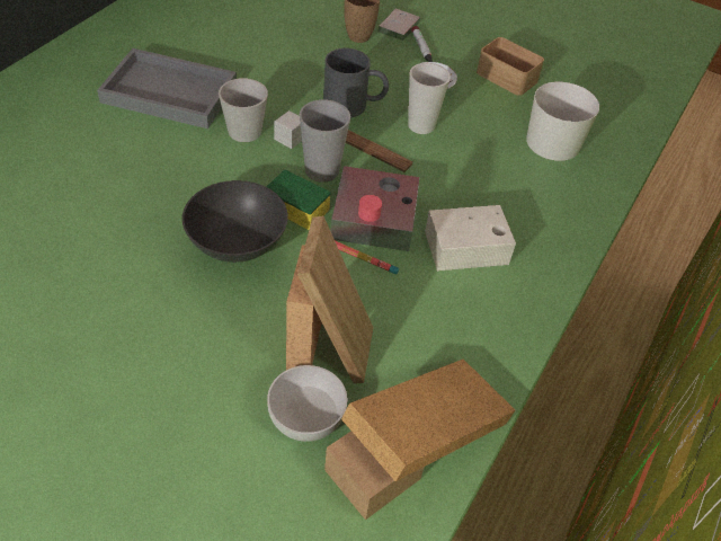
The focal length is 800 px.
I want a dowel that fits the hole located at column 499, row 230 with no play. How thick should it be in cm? 2
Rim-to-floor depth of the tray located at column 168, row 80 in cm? 2
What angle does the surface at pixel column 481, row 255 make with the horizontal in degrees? 90
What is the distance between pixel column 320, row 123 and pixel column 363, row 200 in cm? 18
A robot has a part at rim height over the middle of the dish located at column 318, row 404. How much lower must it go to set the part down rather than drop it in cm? 3
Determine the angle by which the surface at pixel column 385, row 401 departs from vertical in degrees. 68
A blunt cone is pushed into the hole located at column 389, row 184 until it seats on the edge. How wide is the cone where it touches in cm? 3
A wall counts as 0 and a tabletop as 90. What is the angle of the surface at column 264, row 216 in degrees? 43
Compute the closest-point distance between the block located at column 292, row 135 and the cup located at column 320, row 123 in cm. 4
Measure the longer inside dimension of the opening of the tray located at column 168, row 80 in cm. 19
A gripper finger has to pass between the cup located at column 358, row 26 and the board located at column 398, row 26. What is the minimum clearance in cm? 2
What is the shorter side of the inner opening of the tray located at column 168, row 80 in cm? 12
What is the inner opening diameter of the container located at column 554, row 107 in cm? 11
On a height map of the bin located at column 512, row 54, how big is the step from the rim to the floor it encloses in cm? 5
